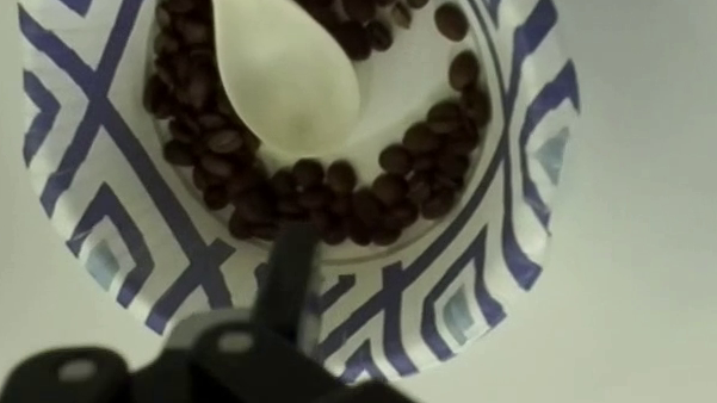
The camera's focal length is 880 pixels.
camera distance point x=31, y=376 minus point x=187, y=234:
-14.7 centimetres
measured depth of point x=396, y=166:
24.0 centimetres
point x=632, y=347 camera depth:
23.9 centimetres
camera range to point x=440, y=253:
23.3 centimetres
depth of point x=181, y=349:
12.5 centimetres
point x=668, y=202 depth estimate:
22.0 centimetres
